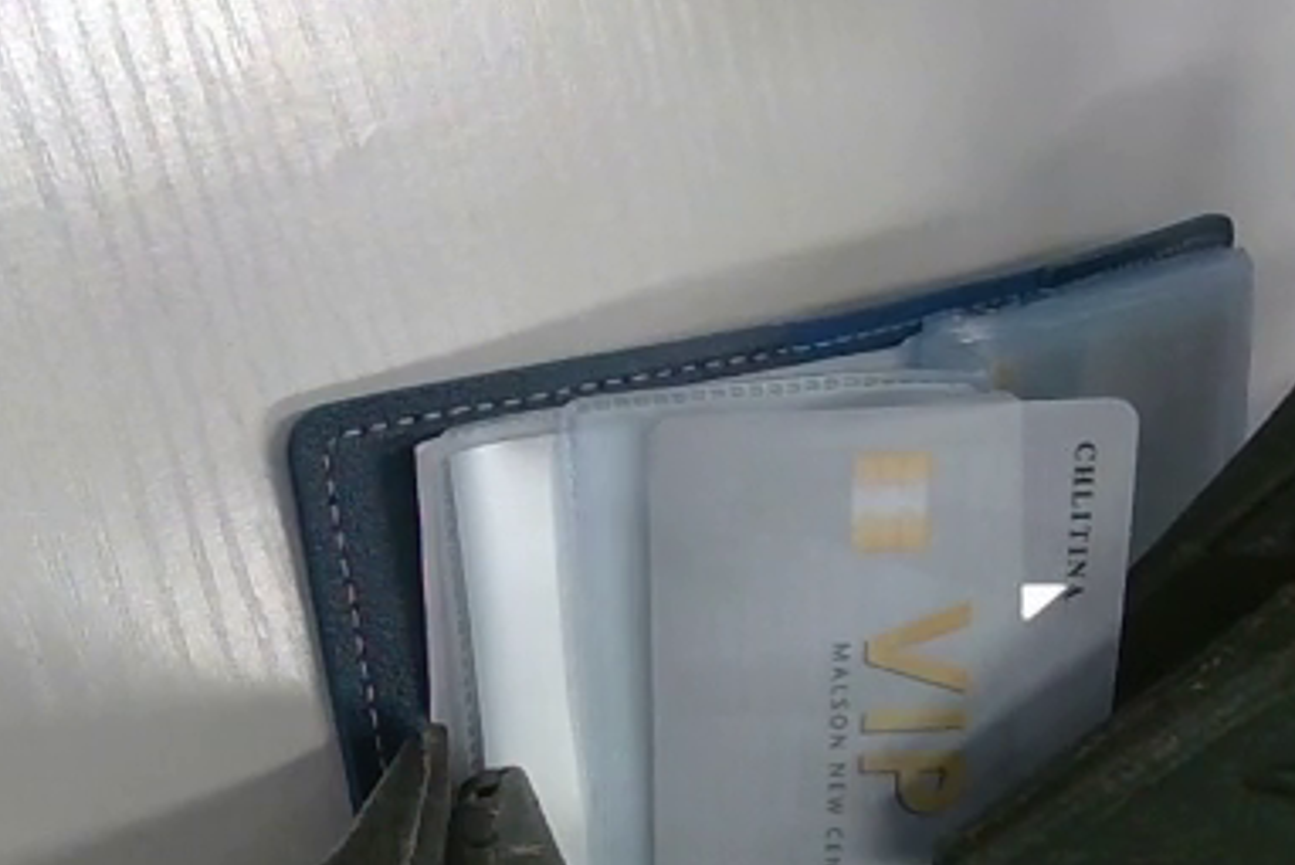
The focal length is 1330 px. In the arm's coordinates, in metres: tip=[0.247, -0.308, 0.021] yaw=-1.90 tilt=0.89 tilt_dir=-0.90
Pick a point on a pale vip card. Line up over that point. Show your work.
Pale vip card: at (883, 581)
Where the gripper would land: (440, 780)
Gap right in the picture ≈ 0.037 m
Gap up in the picture ≈ 0.024 m
Picture right, in the arm's axes = (cos(yaw), sin(yaw)) = (cos(-1.90), sin(-1.90)) = (-0.323, -0.946)
Picture up, in the arm's axes = (-sin(yaw), cos(yaw)) = (0.946, -0.323)
Move = gap right × picture right + gap up × picture up = 0.037 × (-0.323, -0.946) + 0.024 × (0.946, -0.323) = (0.011, -0.043) m
Target = tip + move = (0.247, -0.308) + (0.011, -0.043) = (0.258, -0.351) m
Distance to move = √(0.011² + (-0.043)²) = 0.044 m
Lined up before moving (within 0.02 m)? 0.044 ≥ 0.02, so no
